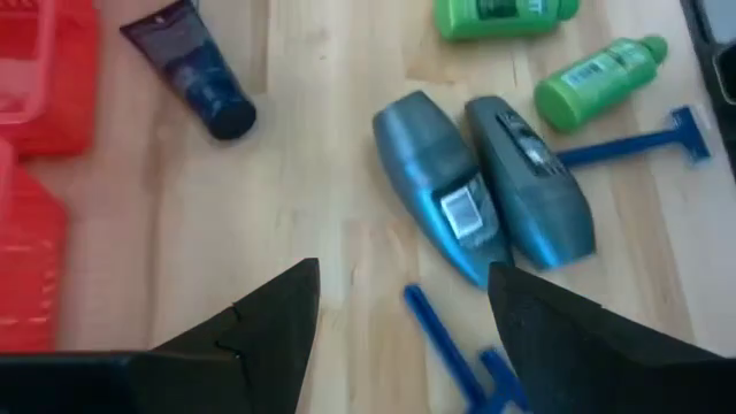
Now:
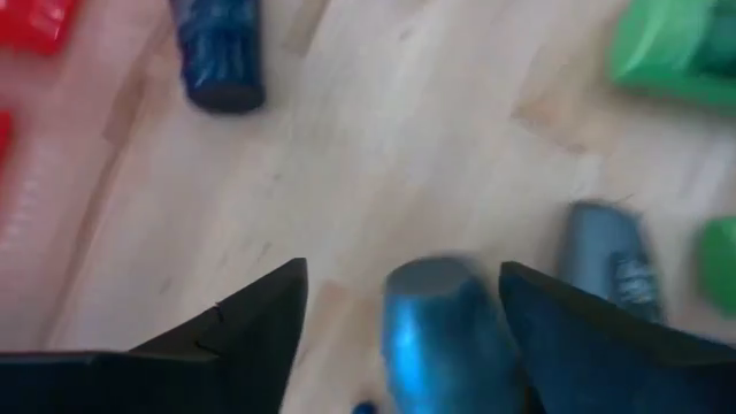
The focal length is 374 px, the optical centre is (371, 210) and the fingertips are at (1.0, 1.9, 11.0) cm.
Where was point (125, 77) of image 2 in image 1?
[146, 145]
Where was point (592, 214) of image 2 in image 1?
[478, 102]
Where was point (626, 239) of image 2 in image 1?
[500, 106]
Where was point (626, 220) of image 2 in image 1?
[496, 98]
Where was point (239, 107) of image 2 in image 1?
[242, 128]
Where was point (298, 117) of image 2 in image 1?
[279, 131]
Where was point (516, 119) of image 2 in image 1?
[409, 78]
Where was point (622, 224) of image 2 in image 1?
[496, 100]
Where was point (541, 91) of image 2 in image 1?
[414, 60]
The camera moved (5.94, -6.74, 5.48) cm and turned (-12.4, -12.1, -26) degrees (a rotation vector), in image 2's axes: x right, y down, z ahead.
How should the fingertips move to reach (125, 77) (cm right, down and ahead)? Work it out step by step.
Match in image 1: (146, 145)
Lens distortion: small
With the camera's turn undone = (146, 145) rotated by (12.4, 12.1, 26) degrees = (293, -8)
Disparity in x = 293 − 125 = 168 px
Pixels from centre = 293 − 371 = -78 px
Depth = (focal length × move right − pixels from centre × move ahead) / disparity = (374 × 5.94 − (-78) × 5.48) / 168 = (2221.56 − (-427.44)) / 168 = 2649 / 168 = 15.8 cm
Right of the camera = (x − centre x) × depth / focal length = (125 − 371) × 15.8 / 374 = -10.4 cm
Down from the camera = (y − centre y) × depth / focal length = (77 − 210) × 15.8 / 374 = -5.6 cm
From the fingertips = (right, down, depth) − fingertips = (-10.4, -5.6, 15.8) − (1.0, 1.9, 11.0) = (-11.4, -7.5, 4.8) cm
Would closing now pinch that exact spot? no
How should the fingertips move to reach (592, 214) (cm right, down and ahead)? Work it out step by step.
Match in image 1: (478, 102)
Lens distortion: small
With the camera's turn undone = (478, 102) rotated by (12.4, 12.1, 26) degrees = (647, 84)
Disparity in y = 84 − 214 = -130 px
Pixels from centre = 84 − 210 = -126 px
Depth = (focal length × move down − pixels from centre × move ahead) / disparity = (374 × (-6.74) − (-126) × 5.48) / (-130) = (-2520.76 − (-690.48)) / (-130) = -1830.28 / (-130) = 14.1 cm
Right of the camera = (x − centre x) × depth / focal length = (592 − 371) × 14.1 / 374 = 8.3 cm
Down from the camera = (y − centre y) × depth / focal length = (214 − 210) × 14.1 / 374 = 0.2 cm
From the fingertips = (right, down, depth) − fingertips = (8.3, 0.2, 14.1) − (1.0, 1.9, 11.0) = (7.3, -1.7, 3.1) cm
Would closing now pinch that exact spot? no
